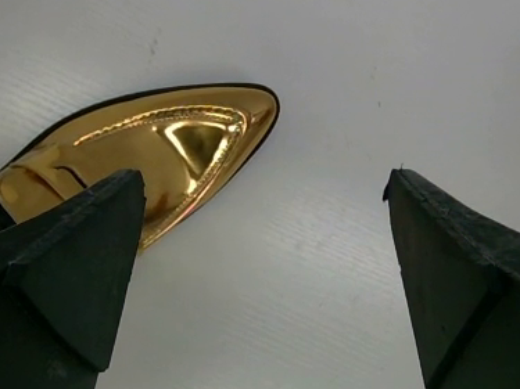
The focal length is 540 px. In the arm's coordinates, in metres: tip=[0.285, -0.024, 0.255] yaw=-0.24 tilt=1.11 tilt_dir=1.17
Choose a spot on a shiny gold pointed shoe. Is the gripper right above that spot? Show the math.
Shiny gold pointed shoe: at (189, 139)
Where the gripper would land: (178, 206)
Gap right in the picture ≈ 0.005 m
Gap up in the picture ≈ 0.042 m
Picture right, in the arm's axes = (cos(yaw), sin(yaw)) = (cos(-0.24), sin(-0.24)) = (0.971, -0.238)
Picture up, in the arm's axes = (-sin(yaw), cos(yaw)) = (0.238, 0.971)
Move = gap right * picture right + gap up * picture up = 0.005 * (0.971, -0.238) + 0.042 * (0.238, 0.971) = (0.015, 0.040) m
Goal = tip + move = (0.285, -0.024) + (0.015, 0.040) = (0.300, 0.016) m
Distance to move = sqrt(0.015^2 + 0.040^2) = 0.043 m
Lined up (within 0.02 m)? 0.043 >= 0.02, so no
